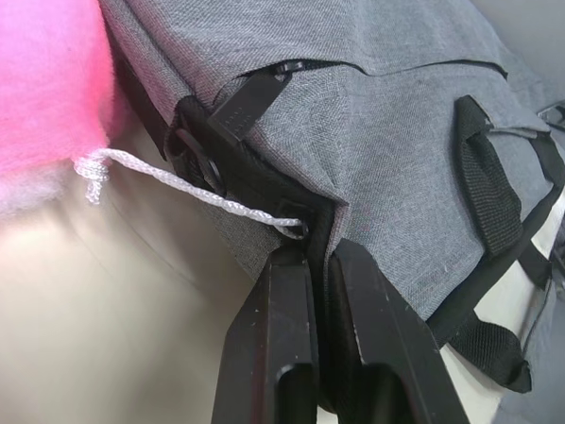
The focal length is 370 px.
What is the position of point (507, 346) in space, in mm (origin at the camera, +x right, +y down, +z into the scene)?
(99, 59, 161)

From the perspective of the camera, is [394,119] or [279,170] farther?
[394,119]

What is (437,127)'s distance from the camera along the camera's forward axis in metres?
0.159

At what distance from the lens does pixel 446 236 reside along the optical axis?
135mm

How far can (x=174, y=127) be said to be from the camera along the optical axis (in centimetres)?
9.3

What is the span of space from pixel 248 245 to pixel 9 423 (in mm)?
63

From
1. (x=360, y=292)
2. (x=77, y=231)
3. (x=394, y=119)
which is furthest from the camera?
(x=394, y=119)

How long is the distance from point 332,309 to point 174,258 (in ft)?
0.188

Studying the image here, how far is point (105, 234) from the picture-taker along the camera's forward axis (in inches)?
4.06

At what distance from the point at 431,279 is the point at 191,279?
78mm

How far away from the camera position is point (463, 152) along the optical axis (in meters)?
0.160

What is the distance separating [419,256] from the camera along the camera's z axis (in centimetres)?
12.1

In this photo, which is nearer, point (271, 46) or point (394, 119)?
point (271, 46)

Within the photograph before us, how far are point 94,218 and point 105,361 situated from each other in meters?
0.038

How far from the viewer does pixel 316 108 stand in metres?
0.102

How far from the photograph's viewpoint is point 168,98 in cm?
9.1

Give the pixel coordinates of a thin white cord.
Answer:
(194, 191)

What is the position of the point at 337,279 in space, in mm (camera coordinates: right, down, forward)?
(11, 13, 71)
